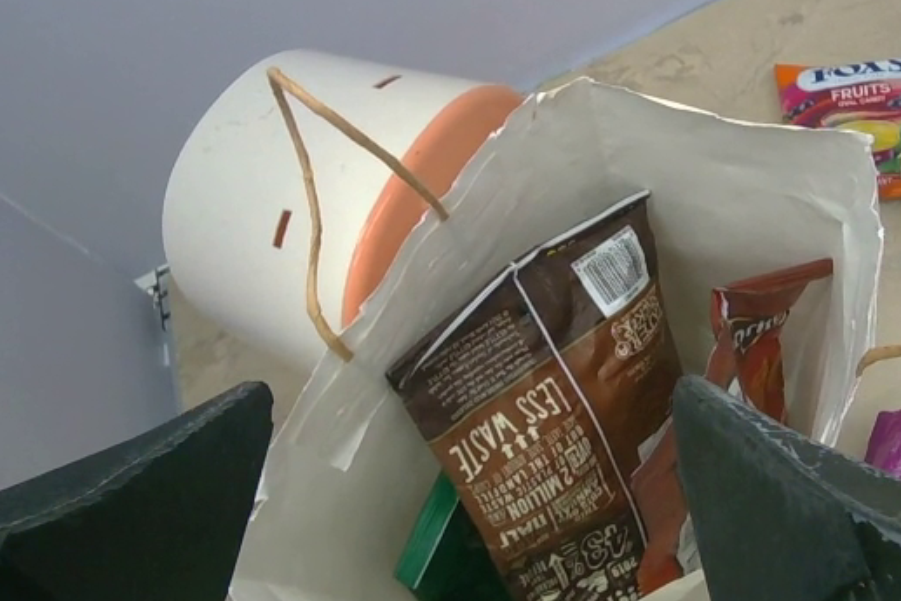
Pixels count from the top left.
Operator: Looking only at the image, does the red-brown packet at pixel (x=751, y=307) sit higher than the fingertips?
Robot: Yes.
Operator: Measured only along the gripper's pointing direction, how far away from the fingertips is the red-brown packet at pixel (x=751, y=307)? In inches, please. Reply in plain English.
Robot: Measured along the approach axis, the fingertips are short of the red-brown packet at pixel (x=751, y=307) by 5.1 inches.
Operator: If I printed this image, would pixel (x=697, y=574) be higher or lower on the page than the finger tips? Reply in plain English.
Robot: In the image, pixel (x=697, y=574) appears lower than the finger tips.
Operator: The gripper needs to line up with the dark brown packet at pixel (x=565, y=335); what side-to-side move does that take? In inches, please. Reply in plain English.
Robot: Measured sideways from the fingers, the position of the dark brown packet at pixel (x=565, y=335) is 1.5 inches right.
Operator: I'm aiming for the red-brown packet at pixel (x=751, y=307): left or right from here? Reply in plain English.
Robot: To reach the red-brown packet at pixel (x=751, y=307), the hand has to go right.
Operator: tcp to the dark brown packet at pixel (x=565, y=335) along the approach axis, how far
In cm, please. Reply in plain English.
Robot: The fingertips would draw level with the dark brown packet at pixel (x=565, y=335) after a forward move of 13.0 centimetres.
